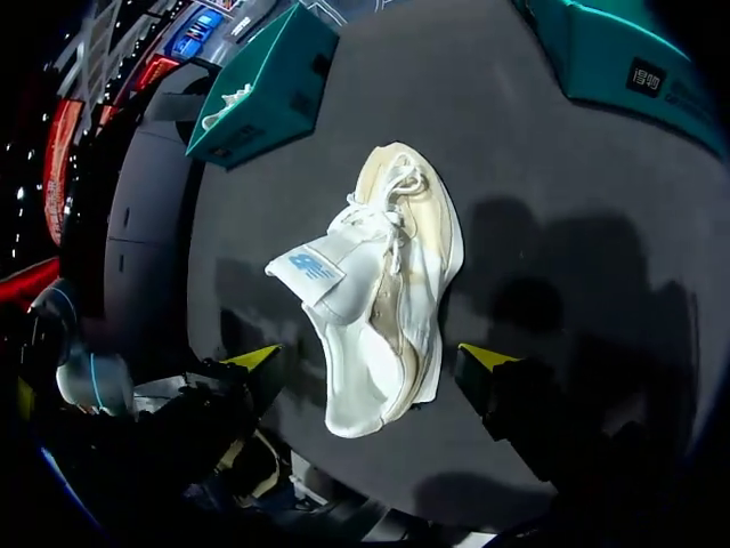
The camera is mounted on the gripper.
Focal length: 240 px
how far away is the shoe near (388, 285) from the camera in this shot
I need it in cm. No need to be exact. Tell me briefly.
Close to 17 centimeters.
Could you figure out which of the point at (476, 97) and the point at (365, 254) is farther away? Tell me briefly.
Probably the point at (476, 97).
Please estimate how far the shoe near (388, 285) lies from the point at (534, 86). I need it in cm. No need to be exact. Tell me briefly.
Estimated: 30 centimeters.
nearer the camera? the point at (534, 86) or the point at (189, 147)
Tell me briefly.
The point at (534, 86), I think.
